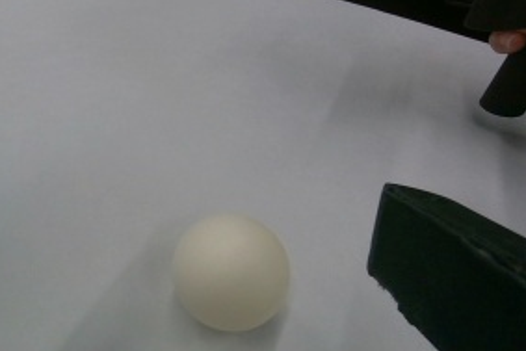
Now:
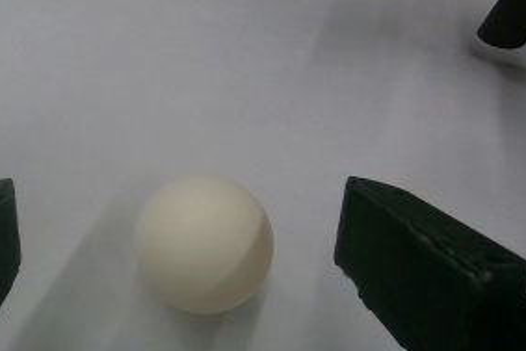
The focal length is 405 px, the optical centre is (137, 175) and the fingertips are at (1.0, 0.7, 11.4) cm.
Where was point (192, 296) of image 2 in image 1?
[222, 312]
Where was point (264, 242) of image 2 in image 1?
[284, 270]
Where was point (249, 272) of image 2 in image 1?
[272, 291]
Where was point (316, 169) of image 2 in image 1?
[335, 216]
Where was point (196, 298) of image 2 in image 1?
[226, 314]
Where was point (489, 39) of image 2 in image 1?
[491, 109]
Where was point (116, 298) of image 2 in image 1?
[153, 318]
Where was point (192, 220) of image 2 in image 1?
[223, 247]
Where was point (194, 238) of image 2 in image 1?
[224, 262]
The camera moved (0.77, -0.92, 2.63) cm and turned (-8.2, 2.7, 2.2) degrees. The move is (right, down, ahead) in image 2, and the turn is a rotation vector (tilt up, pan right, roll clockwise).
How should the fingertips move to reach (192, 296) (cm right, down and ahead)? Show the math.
Match in image 1: (222, 312)
Lens distortion: small
Corrected for the turn = (222, 312) rotated by (8.2, -2.7, -2.2) degrees = (203, 246)
Parallax in y = 246 − 296 = -50 px
Pixels from centre = 246 − 175 = 71 px
Depth = (focal length × move down − pixels from centre × move ahead) ÷ parallax = (405 × (-0.92) − 71 × 2.63) ÷ (-50) = (-372.6 − 186.73) ÷ (-50) = -559.33 ÷ (-50) = 11.2 cm
Right of the camera = (x − centre x) × depth ÷ focal length = (192 − 137) × 11.2 ÷ 405 = 1.5 cm
Down from the camera = (y − centre y) × depth ÷ focal length = (296 − 175) × 11.2 ÷ 405 = 3.3 cm
From the fingertips = (right, down, depth) − fingertips = (1.5, 3.3, 11.2) − (1.0, 0.7, 11.4) = (0.5, 2.6, -0.2) cm
Between the fingers? no
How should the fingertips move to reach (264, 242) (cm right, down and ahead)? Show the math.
Match in image 1: (284, 270)
Lens distortion: small
Corrected for the turn = (284, 270) rotated by (8.2, -2.7, -2.2) degrees = (262, 204)
Parallax in y = 204 − 242 = -38 px
Pixels from centre = 204 − 175 = 29 px
Depth = (focal length × move down − pixels from centre × move ahead) ÷ parallax = (405 × (-0.92) − 29 × 2.63) ÷ (-38) = (-372.6 − 76.27) ÷ (-38) = -448.87 ÷ (-38) = 11.8 cm
Right of the camera = (x − centre x) × depth ÷ focal length = (264 − 137) × 11.8 ÷ 405 = 3.7 cm
Down from the camera = (y − centre y) × depth ÷ focal length = (242 − 175) × 11.8 ÷ 405 = 2.0 cm
From the fingertips = (right, down, depth) − fingertips = (3.7, 2.0, 11.8) − (1.0, 0.7, 11.4) = (2.7, 1.3, 0.4) cm
Between the fingers? maybe
